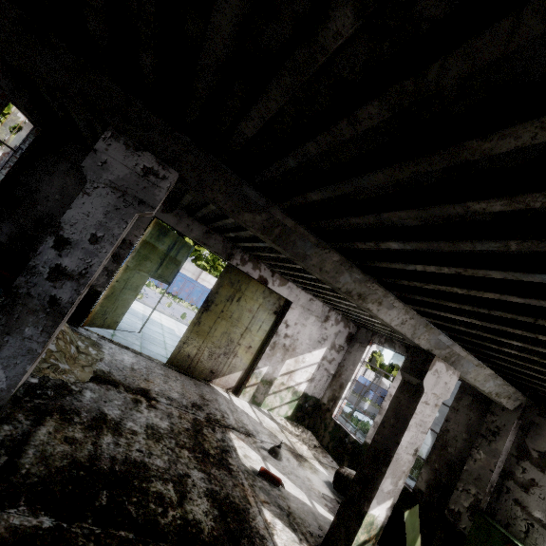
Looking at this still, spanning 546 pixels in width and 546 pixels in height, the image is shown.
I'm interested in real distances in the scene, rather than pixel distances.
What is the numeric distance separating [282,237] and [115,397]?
5083mm

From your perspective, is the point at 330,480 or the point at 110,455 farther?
the point at 330,480

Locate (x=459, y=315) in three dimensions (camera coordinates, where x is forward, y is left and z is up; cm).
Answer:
(463, -288, -66)

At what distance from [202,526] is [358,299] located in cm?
400

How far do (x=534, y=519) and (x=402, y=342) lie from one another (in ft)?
17.0

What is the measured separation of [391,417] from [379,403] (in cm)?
3906

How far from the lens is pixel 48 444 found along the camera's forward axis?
14.2 ft

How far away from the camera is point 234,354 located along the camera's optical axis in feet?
35.8

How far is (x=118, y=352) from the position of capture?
8.76 meters

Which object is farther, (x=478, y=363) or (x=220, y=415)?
(x=220, y=415)

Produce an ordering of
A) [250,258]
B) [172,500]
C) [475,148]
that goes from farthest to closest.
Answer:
[250,258]
[172,500]
[475,148]

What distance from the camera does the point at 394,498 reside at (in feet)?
17.6

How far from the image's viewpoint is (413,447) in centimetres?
543

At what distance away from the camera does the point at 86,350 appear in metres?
7.74

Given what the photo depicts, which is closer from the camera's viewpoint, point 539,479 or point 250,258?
point 539,479

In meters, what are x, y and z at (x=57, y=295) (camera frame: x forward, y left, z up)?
(3.23, 2.24, -0.24)

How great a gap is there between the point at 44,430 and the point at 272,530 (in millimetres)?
3924

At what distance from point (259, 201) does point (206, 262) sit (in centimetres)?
4136

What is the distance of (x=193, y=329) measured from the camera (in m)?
10.3

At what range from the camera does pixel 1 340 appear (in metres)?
3.09

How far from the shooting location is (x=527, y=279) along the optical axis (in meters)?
2.71

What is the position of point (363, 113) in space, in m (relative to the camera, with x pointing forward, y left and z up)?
(1.98, -0.60, 1.06)

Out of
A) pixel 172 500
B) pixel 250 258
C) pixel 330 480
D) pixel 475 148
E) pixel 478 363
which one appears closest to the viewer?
pixel 475 148
